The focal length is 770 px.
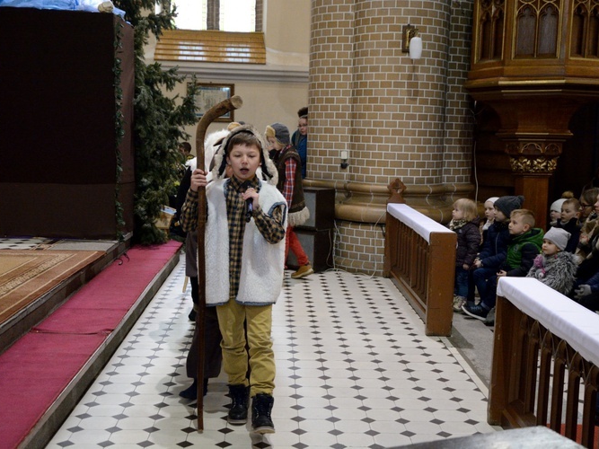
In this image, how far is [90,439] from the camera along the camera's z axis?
13.5 feet

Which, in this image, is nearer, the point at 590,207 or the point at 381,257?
the point at 590,207

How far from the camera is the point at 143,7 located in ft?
30.8

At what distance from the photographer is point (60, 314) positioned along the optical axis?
5.96 metres

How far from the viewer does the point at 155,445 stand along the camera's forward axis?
4.08 metres

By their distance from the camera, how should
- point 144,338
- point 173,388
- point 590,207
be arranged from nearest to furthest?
point 173,388
point 144,338
point 590,207

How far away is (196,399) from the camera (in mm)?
4774

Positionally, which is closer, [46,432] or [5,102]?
[46,432]

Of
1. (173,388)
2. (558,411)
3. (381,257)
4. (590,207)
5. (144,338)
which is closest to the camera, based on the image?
(558,411)

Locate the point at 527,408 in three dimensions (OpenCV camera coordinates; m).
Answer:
(1.25, 1.01, 4.19)

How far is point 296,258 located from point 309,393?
405 centimetres

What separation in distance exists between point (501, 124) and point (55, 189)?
194 inches

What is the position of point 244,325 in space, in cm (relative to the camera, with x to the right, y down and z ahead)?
(-32, 59, 450)

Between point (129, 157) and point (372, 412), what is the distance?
511 cm

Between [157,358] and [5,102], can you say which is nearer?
[157,358]

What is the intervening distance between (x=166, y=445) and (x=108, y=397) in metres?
0.86

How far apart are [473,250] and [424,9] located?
3.19m

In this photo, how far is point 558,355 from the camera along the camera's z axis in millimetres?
3694

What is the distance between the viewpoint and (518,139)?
840 centimetres

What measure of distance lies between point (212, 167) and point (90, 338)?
175 centimetres

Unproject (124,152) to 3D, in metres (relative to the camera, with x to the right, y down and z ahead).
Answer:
(-1.92, -0.79, 8.43)

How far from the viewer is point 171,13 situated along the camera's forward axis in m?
9.33

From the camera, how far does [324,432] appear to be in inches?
171
